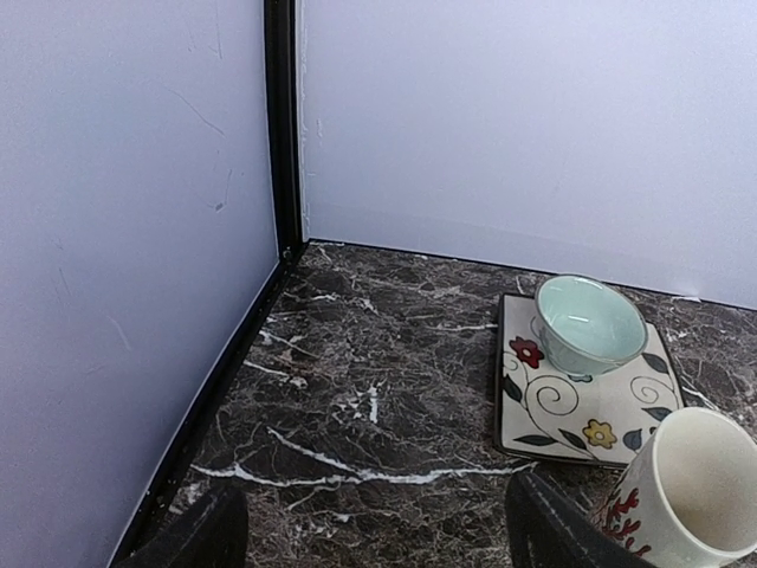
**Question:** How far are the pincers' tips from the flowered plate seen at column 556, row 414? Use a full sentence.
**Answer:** The straight-line distance between the gripper tips and the flowered plate is 11.5 inches.

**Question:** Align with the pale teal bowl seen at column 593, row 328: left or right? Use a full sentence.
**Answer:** In this image, the pale teal bowl sits on the gripper's right.

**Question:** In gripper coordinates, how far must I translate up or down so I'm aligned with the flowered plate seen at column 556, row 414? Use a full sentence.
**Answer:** The gripper's vertical error to the flowered plate seen at column 556, row 414, expressed in its own frame, is 5.9 inches down.

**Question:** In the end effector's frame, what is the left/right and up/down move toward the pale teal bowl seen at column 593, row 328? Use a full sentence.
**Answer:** The sideways and vertical offset from the gripper's axis to the pale teal bowl seen at column 593, row 328 is 8.9 inches to the right and 4.0 inches down.

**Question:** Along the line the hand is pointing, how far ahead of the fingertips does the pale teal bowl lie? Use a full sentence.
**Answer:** Projected onto the approach axis, the distance from the fingertips to the pale teal bowl comes to 10.2 inches.

